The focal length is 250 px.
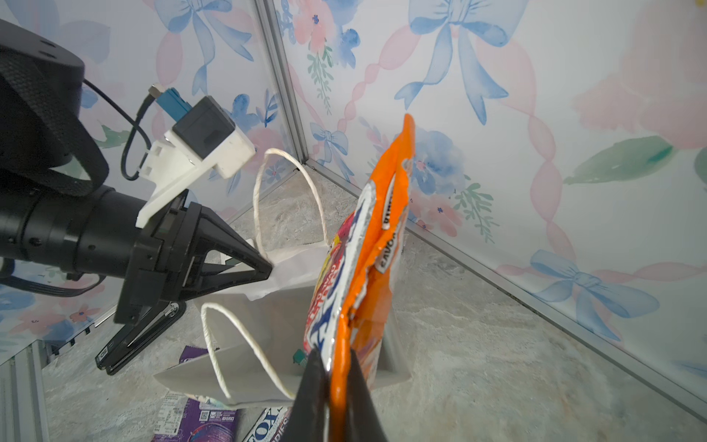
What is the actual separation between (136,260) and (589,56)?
0.43 metres

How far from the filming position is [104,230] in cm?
16.5

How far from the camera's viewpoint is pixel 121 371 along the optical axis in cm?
46.3

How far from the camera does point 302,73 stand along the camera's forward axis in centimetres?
58.1

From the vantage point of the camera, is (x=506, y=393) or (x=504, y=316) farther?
(x=504, y=316)

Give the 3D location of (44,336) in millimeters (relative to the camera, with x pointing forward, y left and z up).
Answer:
(527, 621, -230)

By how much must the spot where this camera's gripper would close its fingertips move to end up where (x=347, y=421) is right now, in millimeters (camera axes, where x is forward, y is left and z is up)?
(-36, -4, 6)

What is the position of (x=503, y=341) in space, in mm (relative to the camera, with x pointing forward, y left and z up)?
(414, -283, -188)

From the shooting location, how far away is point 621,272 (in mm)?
343

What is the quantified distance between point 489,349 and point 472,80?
39.2 cm

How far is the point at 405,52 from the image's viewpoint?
0.38 metres

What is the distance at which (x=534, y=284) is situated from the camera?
0.45m

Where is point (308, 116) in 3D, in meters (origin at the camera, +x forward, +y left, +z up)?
(0.667, 0.072, 0.265)

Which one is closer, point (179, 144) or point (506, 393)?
point (179, 144)

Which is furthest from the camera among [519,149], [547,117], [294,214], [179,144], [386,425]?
[294,214]

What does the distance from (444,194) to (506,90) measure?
0.20m

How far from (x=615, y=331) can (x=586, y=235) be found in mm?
180

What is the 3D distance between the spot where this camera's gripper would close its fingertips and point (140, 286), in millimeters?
140

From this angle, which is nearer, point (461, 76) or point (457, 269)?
point (461, 76)

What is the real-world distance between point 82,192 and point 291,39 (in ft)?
1.72

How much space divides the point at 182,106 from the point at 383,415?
0.44m

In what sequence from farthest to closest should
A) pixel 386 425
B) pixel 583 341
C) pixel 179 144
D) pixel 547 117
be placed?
pixel 583 341 → pixel 386 425 → pixel 547 117 → pixel 179 144

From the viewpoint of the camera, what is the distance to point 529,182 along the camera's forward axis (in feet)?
1.19

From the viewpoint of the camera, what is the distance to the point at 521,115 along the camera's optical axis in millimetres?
322

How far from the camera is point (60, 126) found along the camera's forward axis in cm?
13.7

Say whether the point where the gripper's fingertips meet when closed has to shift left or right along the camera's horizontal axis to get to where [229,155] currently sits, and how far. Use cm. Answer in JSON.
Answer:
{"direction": "left", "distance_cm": 7.3}

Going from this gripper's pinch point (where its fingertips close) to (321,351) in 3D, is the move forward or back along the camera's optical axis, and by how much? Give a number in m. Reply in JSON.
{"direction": "back", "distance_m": 0.018}
